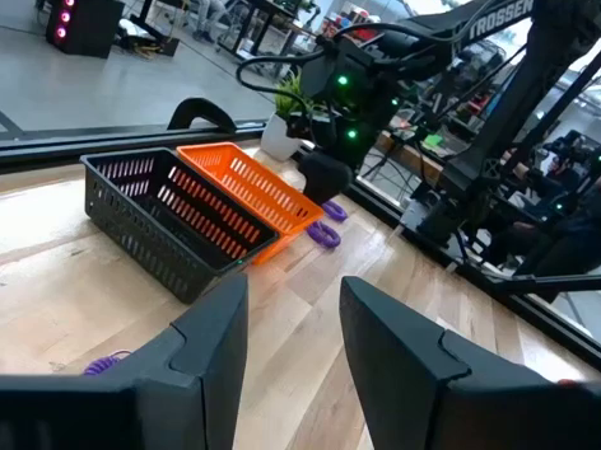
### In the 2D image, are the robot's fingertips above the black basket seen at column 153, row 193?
No

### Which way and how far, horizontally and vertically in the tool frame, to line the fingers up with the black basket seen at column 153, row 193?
Left 12.8 centimeters / down 6.0 centimeters

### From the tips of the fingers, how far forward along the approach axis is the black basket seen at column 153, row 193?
31.8 centimeters

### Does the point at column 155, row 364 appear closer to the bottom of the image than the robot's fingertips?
Yes

